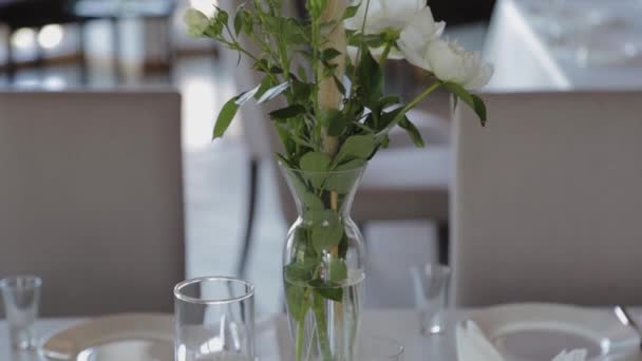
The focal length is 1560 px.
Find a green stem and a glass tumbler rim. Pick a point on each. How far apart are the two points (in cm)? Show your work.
Green stem: pixel (409, 108), depth: about 148.9 cm
Glass tumbler rim: pixel (212, 302), depth: about 152.1 cm
Gap in the image plane: about 26.8 cm
Depth gap = 152.1 - 148.9 = 3.2 cm
Distance = sqrt(gap in the image plane^2 + depth gap^2) = sqrt(26.8^2 + 3.2^2) = 27.0 cm
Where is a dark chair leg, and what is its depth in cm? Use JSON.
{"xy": [249, 217], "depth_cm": 371.1}
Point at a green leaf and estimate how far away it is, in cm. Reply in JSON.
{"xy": [370, 78], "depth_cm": 150.8}
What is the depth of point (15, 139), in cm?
227.0
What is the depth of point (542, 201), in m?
2.31
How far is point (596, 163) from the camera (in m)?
2.28
